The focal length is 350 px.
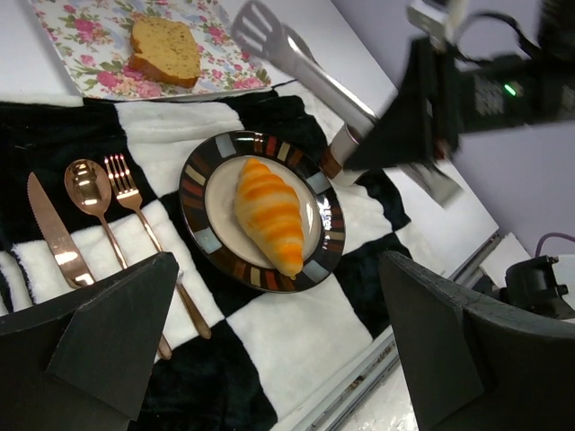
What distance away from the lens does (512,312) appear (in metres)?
0.081

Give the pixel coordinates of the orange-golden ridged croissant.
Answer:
(269, 213)

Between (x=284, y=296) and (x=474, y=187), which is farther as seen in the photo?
(x=474, y=187)

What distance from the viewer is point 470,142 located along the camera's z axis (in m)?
0.768

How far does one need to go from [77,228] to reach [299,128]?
1.116ft

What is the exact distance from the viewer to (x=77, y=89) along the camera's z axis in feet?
1.308

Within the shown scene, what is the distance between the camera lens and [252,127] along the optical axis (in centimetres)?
49.0

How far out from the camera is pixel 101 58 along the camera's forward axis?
0.439 m

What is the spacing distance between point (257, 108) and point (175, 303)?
314mm

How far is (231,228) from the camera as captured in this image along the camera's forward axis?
1.318ft

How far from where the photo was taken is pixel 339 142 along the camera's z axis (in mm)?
496

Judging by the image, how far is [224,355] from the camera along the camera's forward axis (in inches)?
13.19

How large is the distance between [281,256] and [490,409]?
1.056 feet

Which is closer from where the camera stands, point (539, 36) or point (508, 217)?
point (539, 36)

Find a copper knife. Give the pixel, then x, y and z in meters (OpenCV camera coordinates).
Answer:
[55,237], at (-0.207, 0.015, 0.307)

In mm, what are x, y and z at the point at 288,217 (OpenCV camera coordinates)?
(-1, -3, 394)

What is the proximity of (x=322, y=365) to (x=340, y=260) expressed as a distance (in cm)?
13.7

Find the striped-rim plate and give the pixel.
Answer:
[193,193]

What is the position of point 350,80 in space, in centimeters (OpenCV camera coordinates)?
(12.7, -29.3, 73.1)

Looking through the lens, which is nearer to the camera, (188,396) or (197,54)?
(188,396)
